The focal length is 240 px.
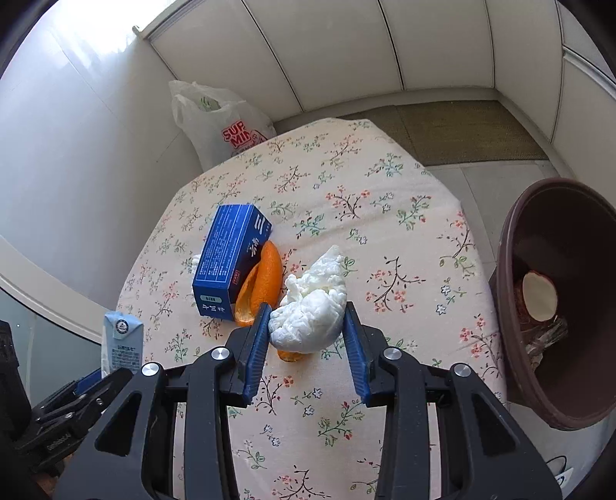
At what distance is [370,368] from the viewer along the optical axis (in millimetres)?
71

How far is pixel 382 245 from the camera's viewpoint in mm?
230

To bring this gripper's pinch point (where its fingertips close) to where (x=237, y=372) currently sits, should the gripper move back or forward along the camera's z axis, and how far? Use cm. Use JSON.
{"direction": "back", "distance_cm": 5.7}

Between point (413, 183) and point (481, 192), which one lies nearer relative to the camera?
point (413, 183)

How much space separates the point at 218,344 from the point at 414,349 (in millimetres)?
204

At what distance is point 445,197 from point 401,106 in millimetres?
775

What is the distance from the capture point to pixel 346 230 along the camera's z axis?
25.5 centimetres

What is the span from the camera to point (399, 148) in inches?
11.77

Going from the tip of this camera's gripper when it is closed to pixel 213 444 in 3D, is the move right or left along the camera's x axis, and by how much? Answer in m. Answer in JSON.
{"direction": "left", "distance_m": 0.024}

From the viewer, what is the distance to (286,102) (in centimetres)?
79.3

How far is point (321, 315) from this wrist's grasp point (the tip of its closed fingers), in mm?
22

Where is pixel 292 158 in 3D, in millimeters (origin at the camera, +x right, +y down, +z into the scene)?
(-26, -151, 368)

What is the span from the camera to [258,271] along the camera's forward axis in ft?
0.817

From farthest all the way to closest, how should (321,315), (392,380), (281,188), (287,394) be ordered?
(281,188), (287,394), (321,315), (392,380)

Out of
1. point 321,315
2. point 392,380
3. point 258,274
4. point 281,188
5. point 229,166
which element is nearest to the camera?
point 392,380

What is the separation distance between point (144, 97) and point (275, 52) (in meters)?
0.485

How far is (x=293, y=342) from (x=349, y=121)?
1.285 ft

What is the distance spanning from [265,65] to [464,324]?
3.017 ft

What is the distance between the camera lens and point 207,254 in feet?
0.844

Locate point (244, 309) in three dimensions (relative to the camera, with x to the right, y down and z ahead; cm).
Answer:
(-6.4, 5.9, 22.8)

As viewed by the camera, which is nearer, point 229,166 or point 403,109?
point 229,166

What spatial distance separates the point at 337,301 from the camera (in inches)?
4.56

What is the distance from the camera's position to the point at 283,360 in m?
0.193

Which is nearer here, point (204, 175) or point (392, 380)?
point (392, 380)

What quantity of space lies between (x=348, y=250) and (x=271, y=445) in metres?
0.212

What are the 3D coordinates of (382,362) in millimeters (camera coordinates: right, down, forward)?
(26, 38, 73)

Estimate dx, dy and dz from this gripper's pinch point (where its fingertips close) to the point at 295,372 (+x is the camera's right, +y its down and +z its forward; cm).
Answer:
(-1.3, 7.5, 6.8)
